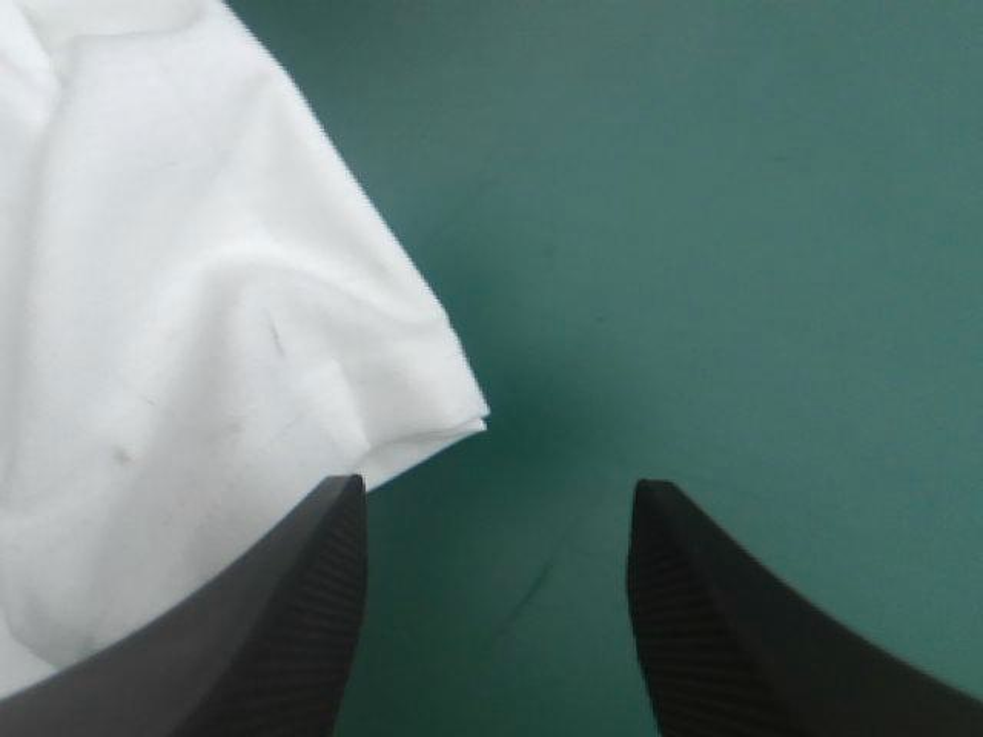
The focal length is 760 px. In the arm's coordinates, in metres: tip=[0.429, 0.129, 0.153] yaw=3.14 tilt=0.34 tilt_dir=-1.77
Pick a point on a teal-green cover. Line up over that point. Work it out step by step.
Teal-green cover: pixel (738, 231)
Going straight down, the gripper lands at: (476, 454)
Gap right in the picture: about 0.065 m
Gap up in the picture: about 0.057 m
Picture right, in the arm's axes = (cos(yaw), sin(yaw)) = (cos(3.14), sin(3.14)) = (-1.000, 0.002)
Picture up, in the arm's axes = (-sin(yaw), cos(yaw)) = (-0.002, -1.000)
Move = gap right * picture right + gap up * picture up = 0.065 * (-1.000, 0.002) + 0.057 * (-0.002, -1.000) = (-0.065, -0.057) m
New position = tip + move = (0.429, 0.129) + (-0.065, -0.057) = (0.364, 0.072) m
Distance to move = sqrt((-0.065)^2 + (-0.057)^2) = 0.086 m
Already lined up (within 0.02 m)? 0.086 >= 0.02, so no
